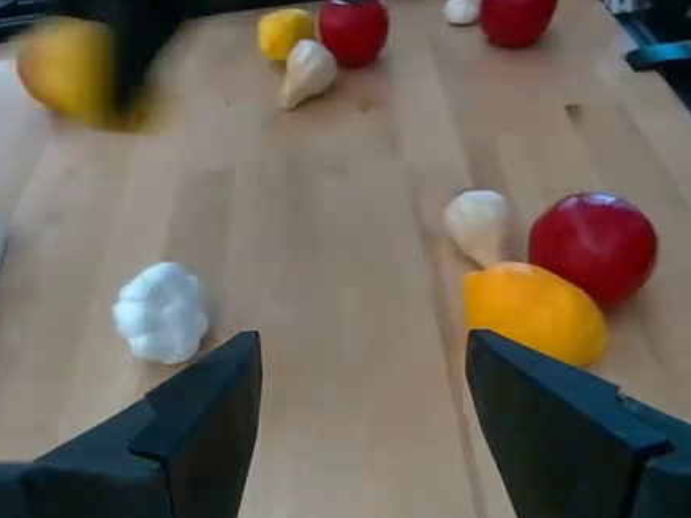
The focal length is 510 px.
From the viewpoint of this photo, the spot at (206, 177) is 42.4 cm away.
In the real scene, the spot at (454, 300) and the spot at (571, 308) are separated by 7.6 cm, point to point.
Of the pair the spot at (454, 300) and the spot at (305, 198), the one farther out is the spot at (305, 198).
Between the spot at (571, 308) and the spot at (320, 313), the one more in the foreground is the spot at (571, 308).
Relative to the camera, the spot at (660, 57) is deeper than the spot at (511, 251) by 11.6 cm.
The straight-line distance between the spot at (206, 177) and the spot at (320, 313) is 17.1 cm.
